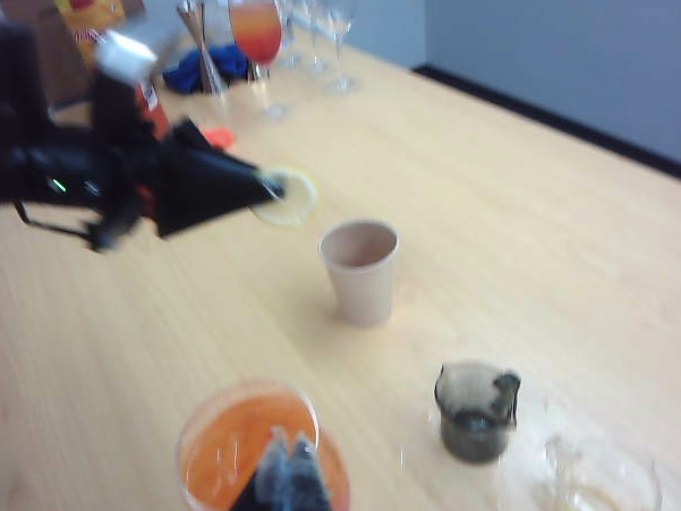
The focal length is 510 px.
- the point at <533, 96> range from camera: 224.6 cm
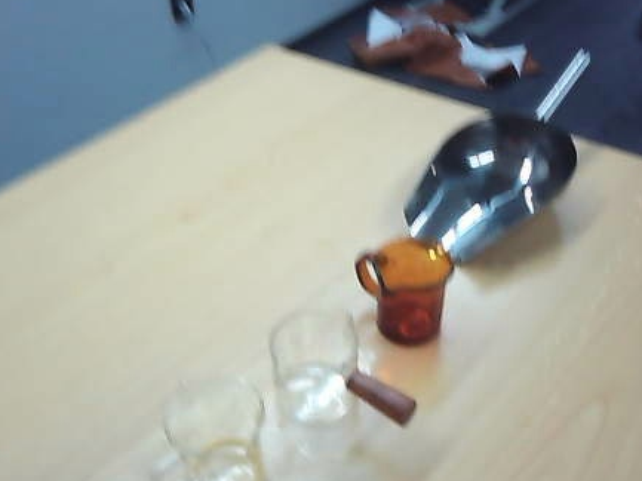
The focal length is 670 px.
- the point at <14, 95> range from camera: 182.9 cm
